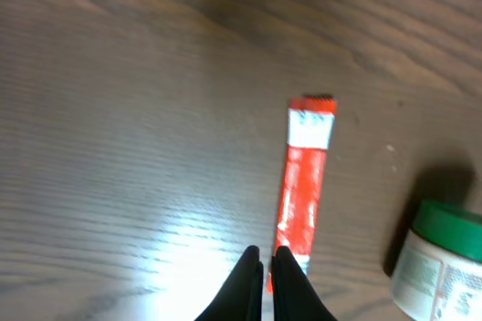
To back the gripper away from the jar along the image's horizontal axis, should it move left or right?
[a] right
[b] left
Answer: b
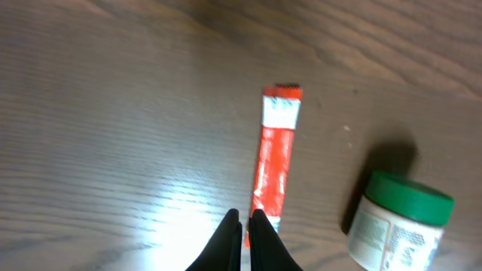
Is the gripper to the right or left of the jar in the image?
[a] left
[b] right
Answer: a
